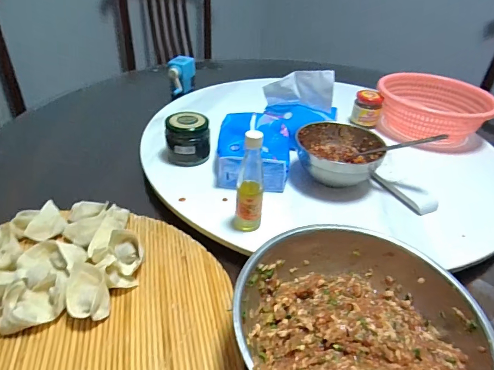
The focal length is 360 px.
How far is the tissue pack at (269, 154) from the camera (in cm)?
57.5
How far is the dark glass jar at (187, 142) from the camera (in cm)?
59.8
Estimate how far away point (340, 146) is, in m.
0.546
